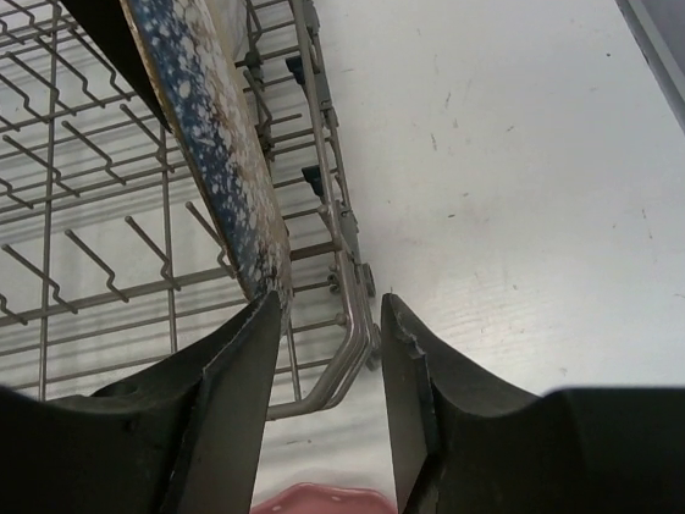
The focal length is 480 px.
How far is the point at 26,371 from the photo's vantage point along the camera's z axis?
0.41 metres

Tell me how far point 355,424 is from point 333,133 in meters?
0.21

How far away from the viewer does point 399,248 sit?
38.0 cm

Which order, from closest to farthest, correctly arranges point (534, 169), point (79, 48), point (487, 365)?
point (487, 365), point (534, 169), point (79, 48)

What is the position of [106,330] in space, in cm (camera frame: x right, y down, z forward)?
(-19.8, 6.1, 40.2)

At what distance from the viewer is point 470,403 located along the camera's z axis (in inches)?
2.66

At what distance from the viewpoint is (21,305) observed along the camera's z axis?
1.396 feet

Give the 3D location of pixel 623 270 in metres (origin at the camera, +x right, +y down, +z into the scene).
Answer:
(0.205, 0.010, 0.344)

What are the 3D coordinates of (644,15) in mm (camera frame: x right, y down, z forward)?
(273, -219, 422)

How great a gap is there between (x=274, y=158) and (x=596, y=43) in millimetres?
296

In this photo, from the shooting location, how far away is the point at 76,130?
0.46 meters

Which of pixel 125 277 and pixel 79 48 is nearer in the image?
pixel 125 277

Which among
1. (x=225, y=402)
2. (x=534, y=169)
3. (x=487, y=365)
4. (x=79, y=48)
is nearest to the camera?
(x=225, y=402)

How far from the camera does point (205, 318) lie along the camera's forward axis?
392 millimetres

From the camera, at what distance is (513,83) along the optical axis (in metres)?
0.41

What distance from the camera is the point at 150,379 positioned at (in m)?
0.08

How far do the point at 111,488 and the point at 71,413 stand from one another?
0.046ft

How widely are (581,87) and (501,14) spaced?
104mm

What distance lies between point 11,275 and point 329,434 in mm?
325

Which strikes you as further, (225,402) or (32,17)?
(32,17)

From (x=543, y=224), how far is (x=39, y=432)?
37.5cm

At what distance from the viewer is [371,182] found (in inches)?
15.84

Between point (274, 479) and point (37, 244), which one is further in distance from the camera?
point (37, 244)
